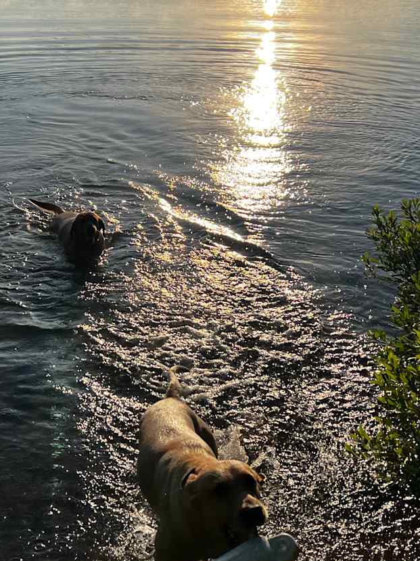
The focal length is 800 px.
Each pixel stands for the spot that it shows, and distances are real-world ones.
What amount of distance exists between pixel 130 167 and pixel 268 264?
4.56m

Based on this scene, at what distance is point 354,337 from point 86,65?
49.8 ft

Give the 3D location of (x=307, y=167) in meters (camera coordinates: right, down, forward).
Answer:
(1.78, -2.08, 14.78)

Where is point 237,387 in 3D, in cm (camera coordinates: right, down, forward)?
(27, 110, 835)

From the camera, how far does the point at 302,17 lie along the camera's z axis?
2912 cm

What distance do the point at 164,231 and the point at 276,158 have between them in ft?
13.5

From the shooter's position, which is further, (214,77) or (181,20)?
(181,20)

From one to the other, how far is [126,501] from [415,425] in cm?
247

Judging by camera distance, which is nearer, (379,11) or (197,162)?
(197,162)

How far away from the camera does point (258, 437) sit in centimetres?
759

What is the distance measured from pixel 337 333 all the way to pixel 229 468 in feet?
16.0

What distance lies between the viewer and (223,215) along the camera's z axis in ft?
41.5

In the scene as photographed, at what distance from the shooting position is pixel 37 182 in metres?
13.8

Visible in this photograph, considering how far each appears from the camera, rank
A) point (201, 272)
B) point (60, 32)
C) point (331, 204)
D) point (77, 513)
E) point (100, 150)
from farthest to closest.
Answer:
point (60, 32) > point (100, 150) > point (331, 204) > point (201, 272) > point (77, 513)

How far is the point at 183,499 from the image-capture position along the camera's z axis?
5.05 m

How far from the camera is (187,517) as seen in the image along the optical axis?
16.5ft

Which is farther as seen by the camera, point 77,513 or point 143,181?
point 143,181

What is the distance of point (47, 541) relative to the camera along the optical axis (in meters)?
6.43

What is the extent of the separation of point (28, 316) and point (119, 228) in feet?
9.40

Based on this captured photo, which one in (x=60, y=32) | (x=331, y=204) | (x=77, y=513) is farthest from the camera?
(x=60, y=32)

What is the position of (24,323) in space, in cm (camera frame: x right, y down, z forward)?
(-223, 51, 956)

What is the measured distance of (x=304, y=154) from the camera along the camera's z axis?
15.5 metres

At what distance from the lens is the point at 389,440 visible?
6.33 metres
